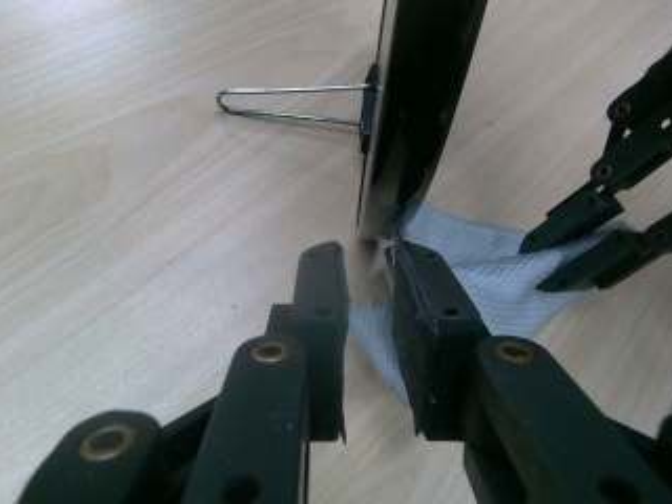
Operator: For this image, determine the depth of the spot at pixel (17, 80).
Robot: Roughly 200 mm
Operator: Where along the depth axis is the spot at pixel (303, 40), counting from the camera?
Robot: Roughly 252 mm
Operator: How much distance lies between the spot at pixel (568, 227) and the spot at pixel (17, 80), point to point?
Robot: Roughly 245 mm
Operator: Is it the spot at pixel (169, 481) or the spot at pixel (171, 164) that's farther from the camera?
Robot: The spot at pixel (171, 164)
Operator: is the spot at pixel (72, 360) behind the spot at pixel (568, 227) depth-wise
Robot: No
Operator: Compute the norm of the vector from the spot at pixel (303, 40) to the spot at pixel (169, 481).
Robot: Roughly 243 mm
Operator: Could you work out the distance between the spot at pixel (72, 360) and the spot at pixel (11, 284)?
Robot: Roughly 38 mm
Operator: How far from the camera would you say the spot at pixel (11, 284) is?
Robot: Roughly 163 mm
